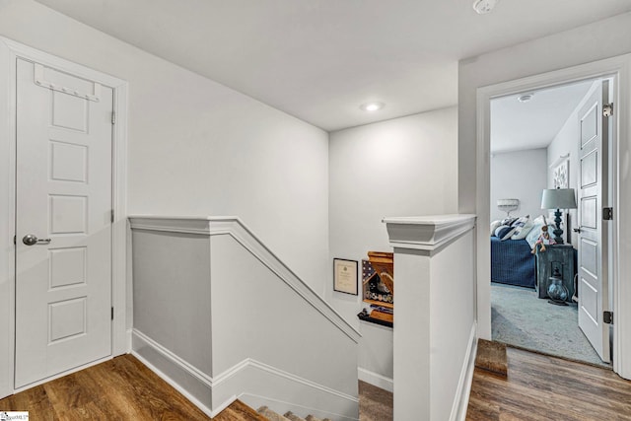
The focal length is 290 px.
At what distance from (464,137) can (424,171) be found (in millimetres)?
1192

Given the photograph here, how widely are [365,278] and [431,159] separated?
176 centimetres

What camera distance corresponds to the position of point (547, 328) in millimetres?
2764

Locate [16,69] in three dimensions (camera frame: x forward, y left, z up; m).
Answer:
(1.64, 1.68, 0.79)

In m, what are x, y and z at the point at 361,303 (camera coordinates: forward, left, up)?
(4.02, -0.63, -1.28)

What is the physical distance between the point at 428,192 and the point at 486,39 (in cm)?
176

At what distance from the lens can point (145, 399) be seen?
60.8 inches

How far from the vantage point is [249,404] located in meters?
1.62

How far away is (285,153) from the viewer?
362 centimetres

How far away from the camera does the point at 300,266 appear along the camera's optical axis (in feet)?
12.7

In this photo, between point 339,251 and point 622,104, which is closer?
point 622,104

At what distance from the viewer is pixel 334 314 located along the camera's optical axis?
2.32 meters

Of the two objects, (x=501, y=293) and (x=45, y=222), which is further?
(x=501, y=293)

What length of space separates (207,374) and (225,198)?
1.72 m

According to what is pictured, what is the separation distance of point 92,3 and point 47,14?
29 cm

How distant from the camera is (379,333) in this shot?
3.16 metres

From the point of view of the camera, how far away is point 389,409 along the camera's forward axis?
3059mm

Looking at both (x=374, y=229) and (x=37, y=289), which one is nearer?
(x=37, y=289)

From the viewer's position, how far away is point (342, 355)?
97.8 inches

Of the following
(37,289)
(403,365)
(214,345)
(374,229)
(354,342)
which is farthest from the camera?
(374,229)

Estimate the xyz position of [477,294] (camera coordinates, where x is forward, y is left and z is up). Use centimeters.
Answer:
(230, -128, -66)

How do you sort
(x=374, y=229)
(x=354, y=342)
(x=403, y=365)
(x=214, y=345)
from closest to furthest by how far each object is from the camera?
(x=403, y=365), (x=214, y=345), (x=354, y=342), (x=374, y=229)

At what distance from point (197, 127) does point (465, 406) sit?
2.80 m
